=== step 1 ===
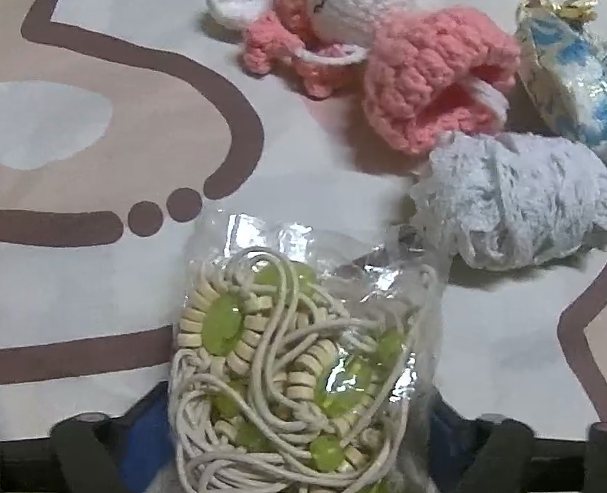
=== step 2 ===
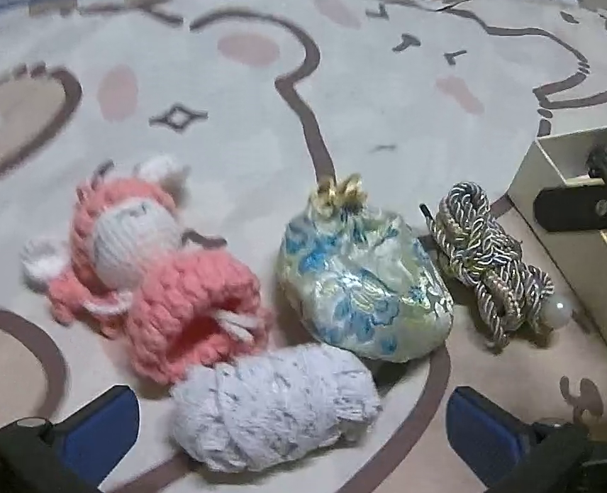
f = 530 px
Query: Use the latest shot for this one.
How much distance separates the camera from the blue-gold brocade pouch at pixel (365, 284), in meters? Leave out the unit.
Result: 0.219
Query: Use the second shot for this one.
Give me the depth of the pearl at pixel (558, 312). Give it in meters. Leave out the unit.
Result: 0.256
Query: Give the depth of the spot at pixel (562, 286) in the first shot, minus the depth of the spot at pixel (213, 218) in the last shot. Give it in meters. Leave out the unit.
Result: -0.098
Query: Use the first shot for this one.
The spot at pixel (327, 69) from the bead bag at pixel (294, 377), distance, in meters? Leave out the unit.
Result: 0.119
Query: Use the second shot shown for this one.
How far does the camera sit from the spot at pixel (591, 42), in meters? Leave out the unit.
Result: 0.496
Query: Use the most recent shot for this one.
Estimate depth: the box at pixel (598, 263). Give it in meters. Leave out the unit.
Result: 0.273
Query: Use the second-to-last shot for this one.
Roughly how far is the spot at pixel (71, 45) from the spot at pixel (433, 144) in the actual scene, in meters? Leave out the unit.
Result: 0.148
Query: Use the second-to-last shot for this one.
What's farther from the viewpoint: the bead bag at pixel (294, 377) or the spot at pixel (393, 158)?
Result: spot at pixel (393, 158)
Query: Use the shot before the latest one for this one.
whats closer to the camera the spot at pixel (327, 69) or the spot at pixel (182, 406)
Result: spot at pixel (182, 406)
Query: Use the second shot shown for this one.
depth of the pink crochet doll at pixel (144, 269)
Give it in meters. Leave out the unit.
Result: 0.223
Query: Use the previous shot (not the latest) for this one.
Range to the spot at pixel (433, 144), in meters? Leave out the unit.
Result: 0.180
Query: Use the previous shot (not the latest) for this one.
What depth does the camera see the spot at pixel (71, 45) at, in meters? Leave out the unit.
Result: 0.192
